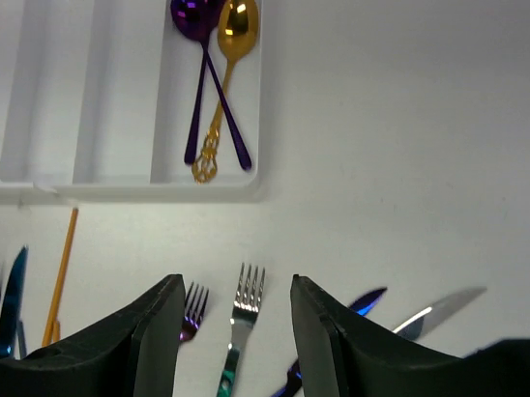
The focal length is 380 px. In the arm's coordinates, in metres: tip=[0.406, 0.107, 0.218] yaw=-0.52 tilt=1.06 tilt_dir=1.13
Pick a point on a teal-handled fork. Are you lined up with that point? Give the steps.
Teal-handled fork: at (237, 338)
Spot straight below the gripper: (270, 297)
Gap right in the picture ≈ -0.032 m
Gap up in the picture ≈ -0.038 m
Picture right, in the arm's axes = (cos(yaw), sin(yaw)) = (cos(-0.52), sin(-0.52)) = (0.868, -0.497)
Picture up, in the arm's axes = (-sin(yaw), cos(yaw)) = (0.497, 0.868)
Move = gap right × picture right + gap up × picture up = -0.032 × (0.868, -0.497) + (-0.038) × (0.497, 0.868) = (-0.047, -0.017) m
Goal = tip + move = (0.406, 0.107) + (-0.047, -0.017) = (0.359, 0.090) m
Distance to move = √((-0.047)² + (-0.017)²) = 0.050 m
Lined up (within 0.02 m)? 0.050 ≥ 0.02, so no
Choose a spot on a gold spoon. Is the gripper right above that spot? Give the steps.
Gold spoon: at (237, 29)
Spot straight below the gripper: (270, 297)
Gap right in the picture ≈ -0.027 m
Gap up in the picture ≈ 0.265 m
Picture right, in the arm's axes = (cos(yaw), sin(yaw)) = (cos(-0.52), sin(-0.52)) = (0.868, -0.497)
Picture up, in the arm's axes = (-sin(yaw), cos(yaw)) = (0.497, 0.868)
Move = gap right × picture right + gap up × picture up = -0.027 × (0.868, -0.497) + 0.265 × (0.497, 0.868) = (0.108, 0.243) m
Goal = tip + move = (0.406, 0.107) + (0.108, 0.243) = (0.514, 0.350) m
Distance to move = √(0.108² + 0.243²) = 0.266 m
Lined up (within 0.02 m)? 0.266 ≥ 0.02, so no
